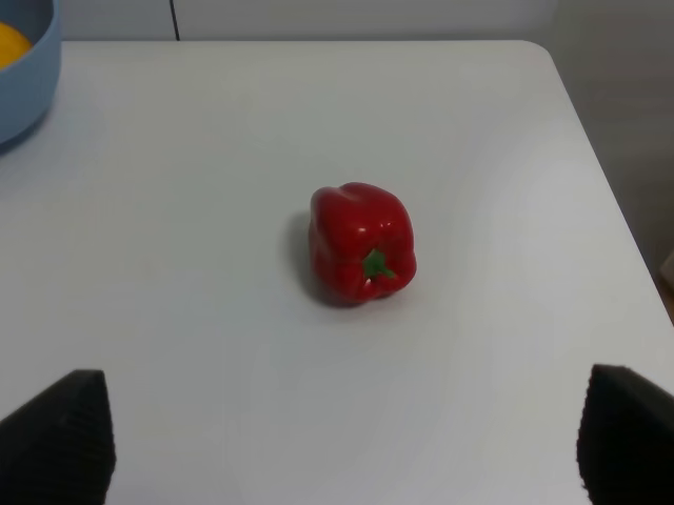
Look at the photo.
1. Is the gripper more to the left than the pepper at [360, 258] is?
yes
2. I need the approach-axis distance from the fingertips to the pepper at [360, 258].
29.7 centimeters.
